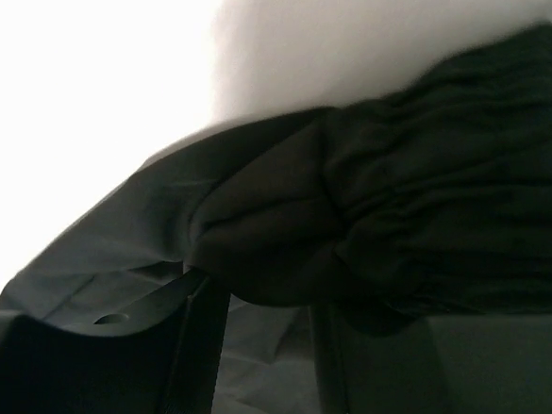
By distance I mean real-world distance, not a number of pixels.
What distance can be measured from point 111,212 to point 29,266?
0.221 ft

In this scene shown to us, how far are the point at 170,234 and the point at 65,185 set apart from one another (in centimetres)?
3.9

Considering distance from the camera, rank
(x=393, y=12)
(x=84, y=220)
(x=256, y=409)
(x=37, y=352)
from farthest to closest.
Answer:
(x=256, y=409), (x=84, y=220), (x=393, y=12), (x=37, y=352)

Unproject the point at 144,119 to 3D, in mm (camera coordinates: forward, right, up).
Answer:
(101, -36, 24)

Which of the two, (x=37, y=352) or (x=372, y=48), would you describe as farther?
(x=372, y=48)

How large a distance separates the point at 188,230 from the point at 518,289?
0.11m

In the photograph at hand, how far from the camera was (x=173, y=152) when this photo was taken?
114mm

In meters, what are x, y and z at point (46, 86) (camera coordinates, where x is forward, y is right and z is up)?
(0.092, -0.057, 0.030)

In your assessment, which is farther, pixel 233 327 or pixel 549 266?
pixel 233 327

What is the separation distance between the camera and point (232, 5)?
0.07 m

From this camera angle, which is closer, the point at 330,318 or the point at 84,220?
the point at 330,318

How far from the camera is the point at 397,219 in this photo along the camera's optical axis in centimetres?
11.1

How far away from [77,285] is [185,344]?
122mm

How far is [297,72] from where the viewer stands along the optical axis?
89 mm

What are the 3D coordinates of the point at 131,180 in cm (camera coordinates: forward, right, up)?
(12.5, -4.8, 0.9)

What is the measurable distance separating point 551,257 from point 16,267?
8.27 inches

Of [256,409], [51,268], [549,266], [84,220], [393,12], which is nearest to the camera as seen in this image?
[393,12]

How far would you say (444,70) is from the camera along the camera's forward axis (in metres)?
0.10

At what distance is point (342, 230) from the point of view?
12.1cm

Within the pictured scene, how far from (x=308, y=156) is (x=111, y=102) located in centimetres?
5.6

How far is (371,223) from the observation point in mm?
113

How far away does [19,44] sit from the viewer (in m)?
0.08

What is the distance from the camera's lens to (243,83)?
3.63 inches
